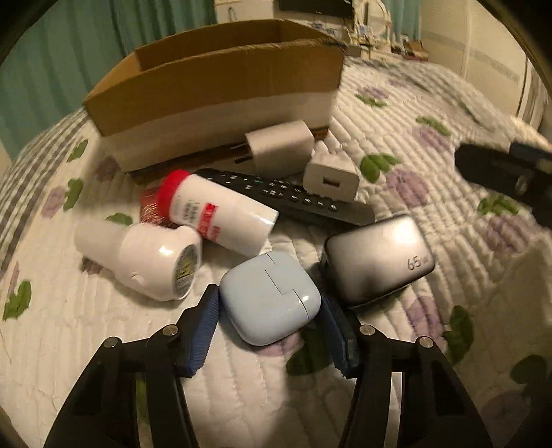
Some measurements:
A gripper starting at the camera moves straight at a fixed speed. Which of the white bottle at pixel x=145, y=257 or the black remote takes more time to reach?

the black remote

To switch this shot from landscape to portrait, suppose you rotate it a quarter turn to the right, clockwise. Would the white bottle at pixel x=145, y=257 then sit below or above the black remote?

above

If the white bottle at pixel x=145, y=257 and the black remote were lined up directly in front of the lens without changing how far each is from it, which would stay fully visible, the white bottle at pixel x=145, y=257 or the black remote?

the white bottle

Could the gripper sweep through the whole right half of the photo and hit the white bottle at pixel x=145, y=257?

no

